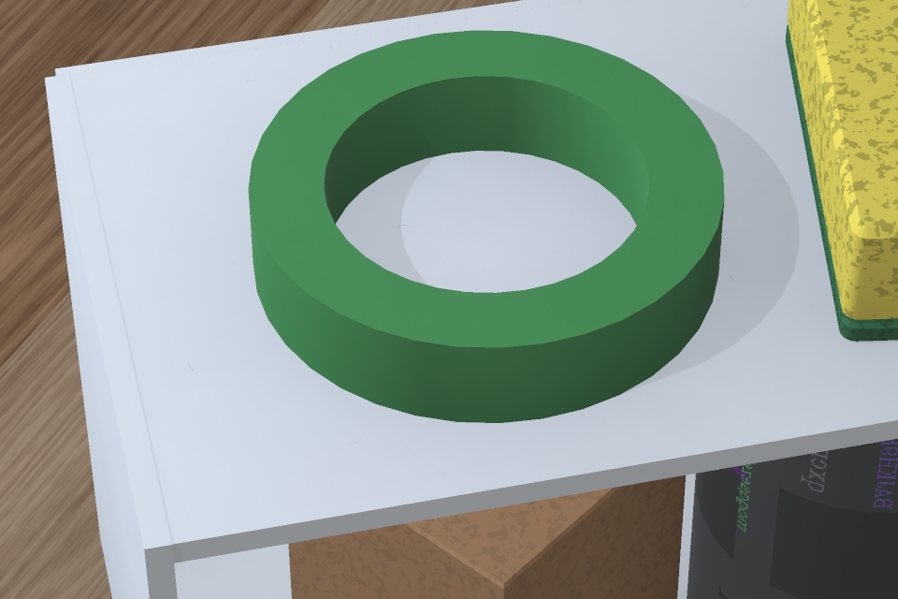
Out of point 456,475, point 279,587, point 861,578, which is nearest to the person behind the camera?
point 456,475

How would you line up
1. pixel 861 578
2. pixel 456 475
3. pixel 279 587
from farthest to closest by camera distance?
pixel 279 587, pixel 861 578, pixel 456 475

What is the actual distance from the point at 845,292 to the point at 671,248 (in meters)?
0.042

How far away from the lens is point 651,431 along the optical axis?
714mm

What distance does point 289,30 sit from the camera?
206.1cm

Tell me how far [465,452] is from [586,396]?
0.031 meters

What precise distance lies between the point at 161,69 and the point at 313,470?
14.6 cm

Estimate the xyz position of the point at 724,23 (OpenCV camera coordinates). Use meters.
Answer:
(0.071, -0.071, 0.819)

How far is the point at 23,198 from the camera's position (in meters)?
1.944

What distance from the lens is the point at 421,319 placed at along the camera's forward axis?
27.79 inches

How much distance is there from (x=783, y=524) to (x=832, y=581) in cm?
2.1

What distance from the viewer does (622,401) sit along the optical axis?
2.365ft

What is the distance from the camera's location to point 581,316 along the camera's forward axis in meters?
0.706

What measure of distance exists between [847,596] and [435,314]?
0.168 m

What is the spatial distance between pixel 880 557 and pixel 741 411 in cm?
10.3

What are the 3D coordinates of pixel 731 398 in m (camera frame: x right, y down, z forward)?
(0.065, 0.023, 0.721)

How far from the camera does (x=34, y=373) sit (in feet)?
3.195

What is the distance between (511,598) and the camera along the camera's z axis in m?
0.783

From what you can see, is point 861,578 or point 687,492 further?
point 687,492

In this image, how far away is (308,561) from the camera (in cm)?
83.8

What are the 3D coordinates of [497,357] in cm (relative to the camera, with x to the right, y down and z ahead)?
(1.1, 1.3, 70.1)

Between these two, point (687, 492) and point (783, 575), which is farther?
point (687, 492)
